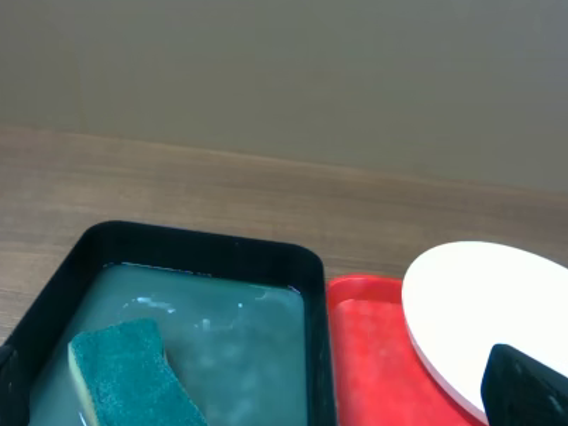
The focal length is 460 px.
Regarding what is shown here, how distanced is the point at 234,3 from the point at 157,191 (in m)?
0.242

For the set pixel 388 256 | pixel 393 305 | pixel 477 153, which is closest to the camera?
pixel 393 305

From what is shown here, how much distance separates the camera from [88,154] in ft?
1.846

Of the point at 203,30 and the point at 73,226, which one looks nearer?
the point at 73,226

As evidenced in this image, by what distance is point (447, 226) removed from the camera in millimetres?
526

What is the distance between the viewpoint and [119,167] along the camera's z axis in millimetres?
543

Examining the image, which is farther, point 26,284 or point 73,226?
point 73,226

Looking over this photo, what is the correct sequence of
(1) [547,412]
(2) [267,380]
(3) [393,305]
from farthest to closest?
1. (3) [393,305]
2. (2) [267,380]
3. (1) [547,412]

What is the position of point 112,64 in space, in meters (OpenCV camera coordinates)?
(-0.223, -0.193, 0.576)

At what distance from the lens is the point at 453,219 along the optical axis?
0.545 meters

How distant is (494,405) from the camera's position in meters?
0.094

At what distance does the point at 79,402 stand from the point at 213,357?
88 millimetres

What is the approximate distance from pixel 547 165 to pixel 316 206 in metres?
0.343

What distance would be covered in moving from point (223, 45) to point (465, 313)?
0.409 metres

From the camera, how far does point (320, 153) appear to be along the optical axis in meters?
0.633

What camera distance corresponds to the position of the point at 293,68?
1.891 ft

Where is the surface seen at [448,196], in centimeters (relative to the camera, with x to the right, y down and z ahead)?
(21.0, -2.1, 59.8)

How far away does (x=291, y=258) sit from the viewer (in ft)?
1.227

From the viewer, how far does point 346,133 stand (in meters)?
0.618

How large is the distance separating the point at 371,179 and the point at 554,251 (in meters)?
0.221

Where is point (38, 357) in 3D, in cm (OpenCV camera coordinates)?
(-15.4, 9.1, 27.7)

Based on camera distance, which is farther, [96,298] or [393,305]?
[393,305]

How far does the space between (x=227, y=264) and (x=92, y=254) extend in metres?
0.108
